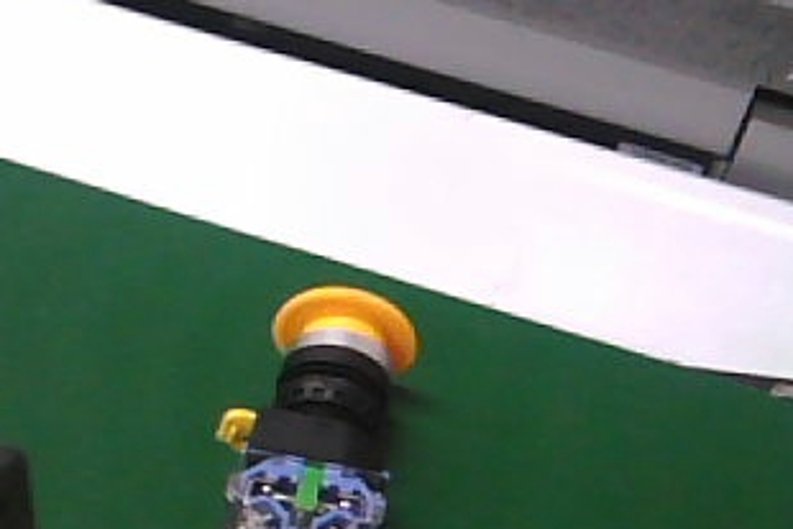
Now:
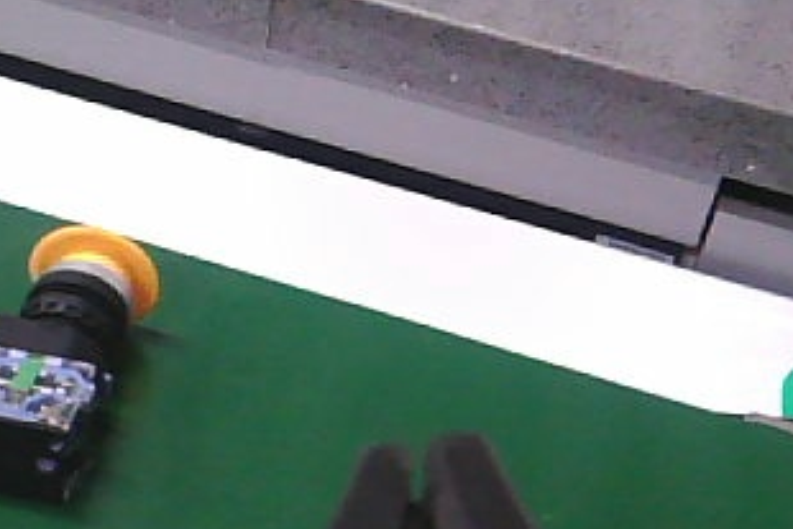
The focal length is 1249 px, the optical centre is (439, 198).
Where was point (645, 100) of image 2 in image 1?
[676, 3]
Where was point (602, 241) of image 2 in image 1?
[625, 150]
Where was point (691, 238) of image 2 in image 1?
[722, 147]
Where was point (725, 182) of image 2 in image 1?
[761, 91]
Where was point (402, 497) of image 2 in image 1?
on the gripper
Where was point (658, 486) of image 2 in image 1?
[674, 478]
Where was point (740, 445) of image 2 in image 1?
[765, 426]
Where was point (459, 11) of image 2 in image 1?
out of view
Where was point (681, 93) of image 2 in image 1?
out of view
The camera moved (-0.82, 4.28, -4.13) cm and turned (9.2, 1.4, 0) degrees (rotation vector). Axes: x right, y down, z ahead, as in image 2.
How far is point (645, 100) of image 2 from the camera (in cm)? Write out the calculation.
Same point in image 1: (676, 3)
Lens distortion: small
Corrected for the turn = (676, 3) rotated by (-9.2, -1.4, 0) degrees = (642, 206)
Disparity in y = 206 − 100 = 106 px
Pixels from centre = 206 − 198 = 8 px
Depth = (focal length × move down − pixels from centre × move ahead) / disparity = (1249 × 4.28 − 8 × (-4.13)) / 106 = (5345.72 − (-33.04)) / 106 = 5378.76 / 106 = 50.7 cm
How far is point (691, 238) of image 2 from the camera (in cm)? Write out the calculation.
Same point in image 1: (722, 147)
Lens distortion: small
Corrected for the turn = (722, 147) rotated by (-9.2, -1.4, 0) degrees = (692, 348)
Disparity in y = 348 − 238 = 110 px
Pixels from centre = 348 − 198 = 150 px
Depth = (focal length × move down − pixels from centre × move ahead) / disparity = (1249 × 4.28 − 150 × (-4.13)) / 110 = (5345.72 − (-619.5)) / 110 = 5965.22 / 110 = 54.2 cm
